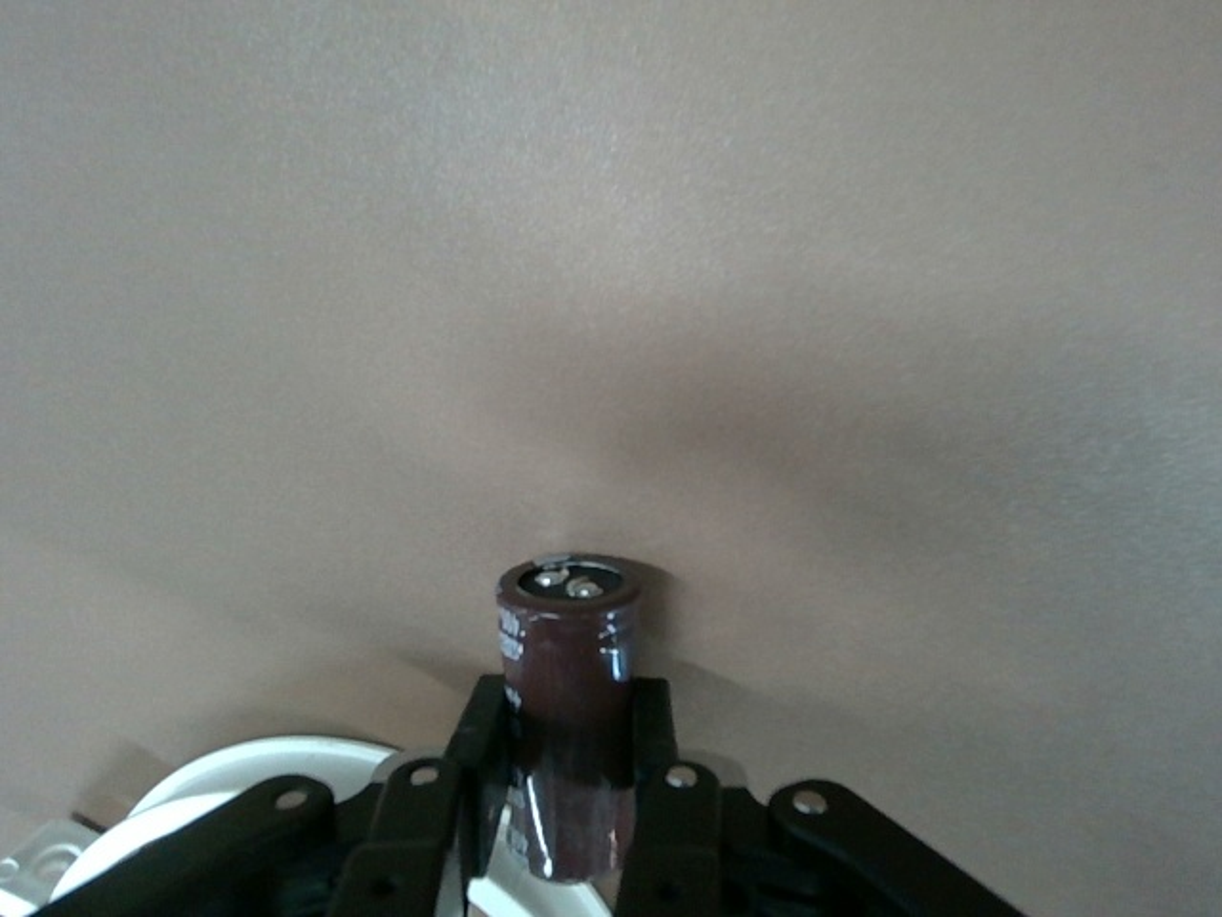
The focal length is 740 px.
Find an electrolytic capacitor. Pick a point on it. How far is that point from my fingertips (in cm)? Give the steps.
Where the fingertips would meet: pixel (570, 746), depth ≈ 16.4 cm
Electrolytic capacitor: pixel (566, 728), depth ≈ 14.3 cm
Forward = object depth - fingertip depth = 14.3 - 16.4 = -2.1 cm
Right of the fingertips ≈ 0.0 cm
Down from the fingertips ≈ -1.2 cm
Total distance = √(forward² + right² + down²) = √((-2.1)² + 0.0² + (-1.2)²) = 2.4 cm
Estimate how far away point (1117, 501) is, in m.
0.144
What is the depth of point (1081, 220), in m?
0.134
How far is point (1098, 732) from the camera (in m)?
0.154
